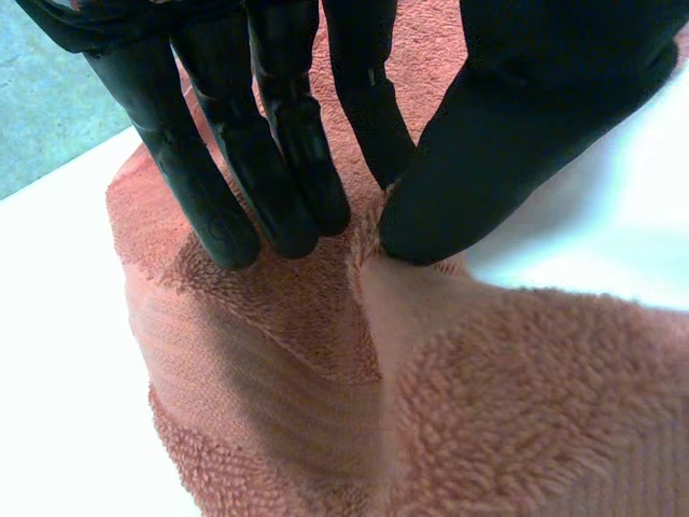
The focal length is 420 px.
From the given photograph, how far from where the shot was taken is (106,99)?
2.124 ft

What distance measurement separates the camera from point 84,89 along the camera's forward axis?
63.0 cm

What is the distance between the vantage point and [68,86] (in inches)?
24.31

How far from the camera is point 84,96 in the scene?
632mm

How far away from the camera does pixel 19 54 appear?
57.9 cm

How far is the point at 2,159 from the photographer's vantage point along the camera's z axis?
610 millimetres

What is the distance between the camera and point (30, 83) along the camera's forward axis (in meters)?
0.595

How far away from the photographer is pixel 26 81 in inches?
23.32

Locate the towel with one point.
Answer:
(517,408)
